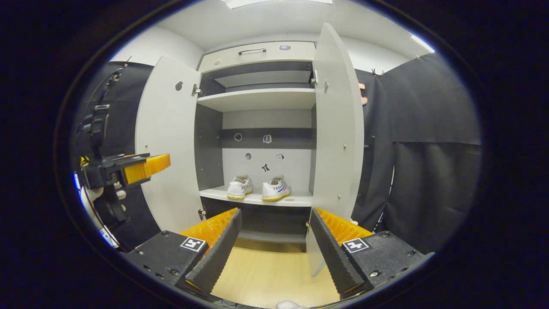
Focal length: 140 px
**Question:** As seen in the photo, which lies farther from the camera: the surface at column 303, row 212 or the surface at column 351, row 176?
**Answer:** the surface at column 303, row 212

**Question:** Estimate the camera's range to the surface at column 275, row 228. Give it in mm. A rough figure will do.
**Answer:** 564 millimetres

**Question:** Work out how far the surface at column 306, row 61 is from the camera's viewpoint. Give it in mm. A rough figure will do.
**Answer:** 398 millimetres

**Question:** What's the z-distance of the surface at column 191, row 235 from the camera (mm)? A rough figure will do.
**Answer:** 79 millimetres

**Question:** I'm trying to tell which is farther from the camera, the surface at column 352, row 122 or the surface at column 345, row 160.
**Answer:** the surface at column 345, row 160

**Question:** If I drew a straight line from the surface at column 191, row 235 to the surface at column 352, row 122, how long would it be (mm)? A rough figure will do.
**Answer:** 241 millimetres

